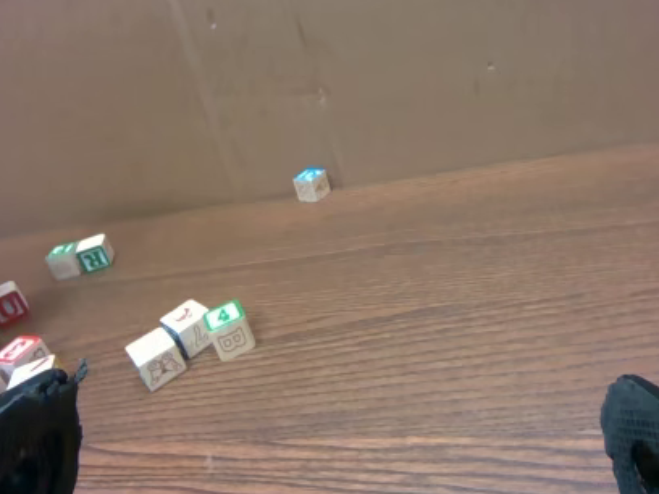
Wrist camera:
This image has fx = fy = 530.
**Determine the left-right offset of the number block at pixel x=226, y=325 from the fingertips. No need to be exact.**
Maybe 10 centimetres left.

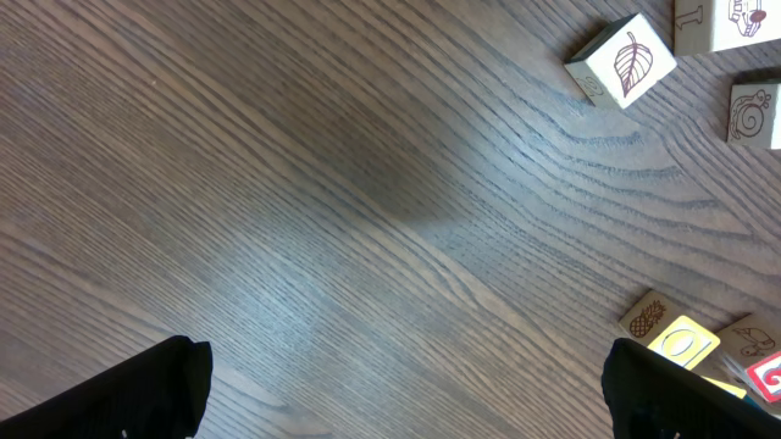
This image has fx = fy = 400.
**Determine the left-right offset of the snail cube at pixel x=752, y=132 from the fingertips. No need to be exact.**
Maybe 18 centimetres right.

